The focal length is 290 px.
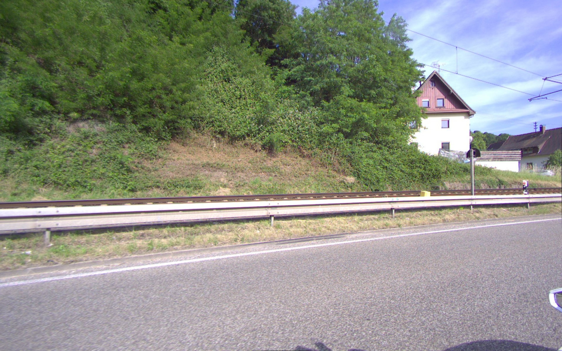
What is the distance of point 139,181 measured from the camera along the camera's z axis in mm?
12199

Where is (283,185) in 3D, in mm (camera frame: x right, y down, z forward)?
(16, 376, 15158)

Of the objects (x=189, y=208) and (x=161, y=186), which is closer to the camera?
(x=189, y=208)

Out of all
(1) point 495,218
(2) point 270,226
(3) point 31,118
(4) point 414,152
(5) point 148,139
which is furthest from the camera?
(4) point 414,152

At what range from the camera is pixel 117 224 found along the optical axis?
5.32 metres

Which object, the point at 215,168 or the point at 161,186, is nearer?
the point at 161,186

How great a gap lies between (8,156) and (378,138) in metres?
20.2

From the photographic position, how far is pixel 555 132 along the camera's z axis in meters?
54.3

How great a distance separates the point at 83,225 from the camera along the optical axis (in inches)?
201

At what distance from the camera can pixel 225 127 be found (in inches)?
709

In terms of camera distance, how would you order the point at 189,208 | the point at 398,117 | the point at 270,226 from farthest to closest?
the point at 398,117
the point at 270,226
the point at 189,208

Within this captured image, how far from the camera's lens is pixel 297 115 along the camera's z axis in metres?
20.1

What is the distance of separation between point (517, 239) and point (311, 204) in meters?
4.77

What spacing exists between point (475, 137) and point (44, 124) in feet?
229

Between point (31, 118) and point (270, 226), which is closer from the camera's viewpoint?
point (270, 226)

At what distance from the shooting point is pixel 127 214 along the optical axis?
506cm

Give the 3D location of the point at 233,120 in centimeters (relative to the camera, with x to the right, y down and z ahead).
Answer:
(-313, -346, 1812)

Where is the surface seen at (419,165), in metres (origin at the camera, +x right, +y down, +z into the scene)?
(9.73, -0.81, 20.53)

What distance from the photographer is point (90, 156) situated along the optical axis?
12.1 meters

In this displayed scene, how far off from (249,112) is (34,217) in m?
16.1

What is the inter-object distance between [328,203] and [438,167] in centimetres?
1578

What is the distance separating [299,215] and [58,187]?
30.8 ft

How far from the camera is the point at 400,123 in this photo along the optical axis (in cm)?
2664
